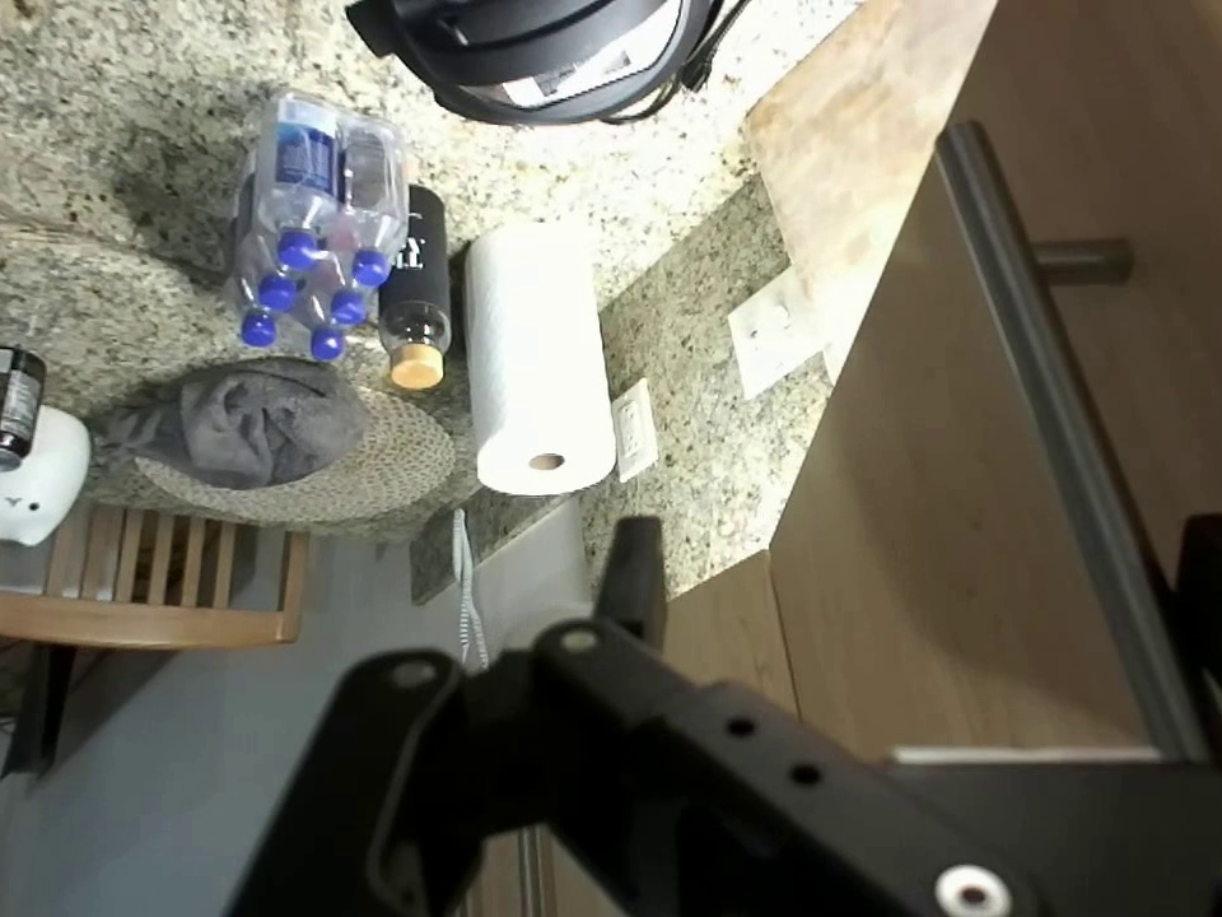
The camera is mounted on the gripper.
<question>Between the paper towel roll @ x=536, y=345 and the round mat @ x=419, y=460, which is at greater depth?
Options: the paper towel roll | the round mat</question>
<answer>the round mat</answer>
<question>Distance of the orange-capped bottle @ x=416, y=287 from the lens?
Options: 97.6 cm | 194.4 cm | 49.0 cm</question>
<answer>97.6 cm</answer>
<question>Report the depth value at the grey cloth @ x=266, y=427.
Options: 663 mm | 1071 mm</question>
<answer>1071 mm</answer>
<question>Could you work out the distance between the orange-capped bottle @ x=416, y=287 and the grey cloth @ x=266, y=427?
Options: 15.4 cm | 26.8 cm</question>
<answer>26.8 cm</answer>
